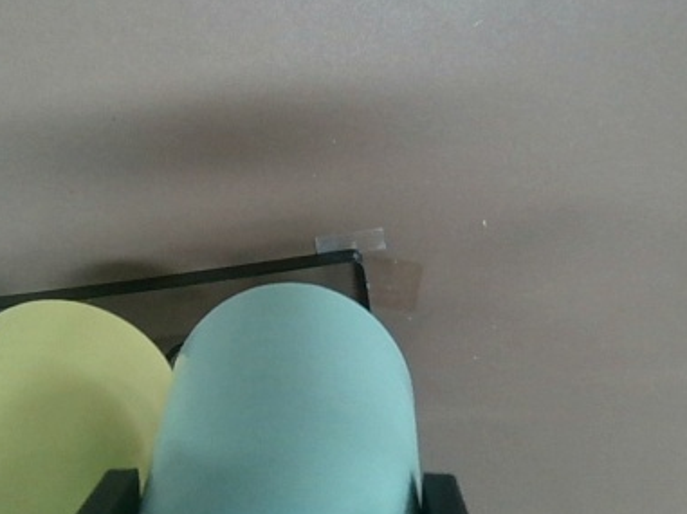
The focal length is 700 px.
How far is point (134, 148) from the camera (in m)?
0.290
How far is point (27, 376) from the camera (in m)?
0.190
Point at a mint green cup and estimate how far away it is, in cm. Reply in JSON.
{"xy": [269, 486], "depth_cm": 11.9}
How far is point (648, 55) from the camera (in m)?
0.283
